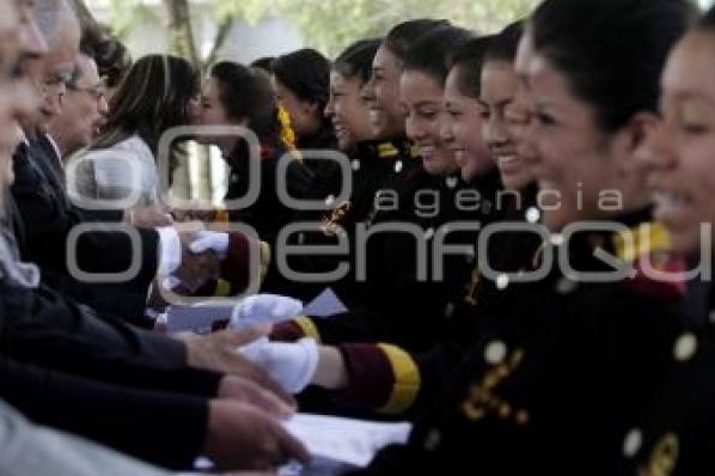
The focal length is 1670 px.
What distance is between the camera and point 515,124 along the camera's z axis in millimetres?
2782

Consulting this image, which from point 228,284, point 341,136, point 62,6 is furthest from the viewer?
point 341,136

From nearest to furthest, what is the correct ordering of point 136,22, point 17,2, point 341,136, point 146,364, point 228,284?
point 17,2
point 146,364
point 228,284
point 341,136
point 136,22

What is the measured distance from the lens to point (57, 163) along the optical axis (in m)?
4.70

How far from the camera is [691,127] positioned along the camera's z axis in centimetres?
208

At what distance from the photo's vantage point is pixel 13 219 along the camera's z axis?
3.58 meters

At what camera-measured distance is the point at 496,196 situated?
3.79m

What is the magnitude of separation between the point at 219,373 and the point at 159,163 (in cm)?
365

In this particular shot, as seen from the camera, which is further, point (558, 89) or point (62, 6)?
point (62, 6)

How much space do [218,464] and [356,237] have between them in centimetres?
206

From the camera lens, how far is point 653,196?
7.39 feet

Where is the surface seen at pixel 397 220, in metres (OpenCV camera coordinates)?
(0.11, -0.05, 4.45)

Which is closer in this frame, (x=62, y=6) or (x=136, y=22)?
(x=62, y=6)

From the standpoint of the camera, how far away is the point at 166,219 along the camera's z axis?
5543 mm

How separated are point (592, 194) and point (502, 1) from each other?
55.1 feet

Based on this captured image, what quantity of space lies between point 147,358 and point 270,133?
419 centimetres

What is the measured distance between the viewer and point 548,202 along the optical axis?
2455 millimetres

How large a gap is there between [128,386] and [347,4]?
17.3 meters

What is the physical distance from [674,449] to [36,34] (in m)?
1.01

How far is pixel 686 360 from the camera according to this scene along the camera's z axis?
2.03 metres

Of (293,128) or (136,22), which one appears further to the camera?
(136,22)

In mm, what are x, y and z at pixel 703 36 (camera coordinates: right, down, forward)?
(441, -257, 2110)

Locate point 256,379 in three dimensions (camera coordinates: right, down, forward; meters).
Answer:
(-0.18, 0.26, 3.06)
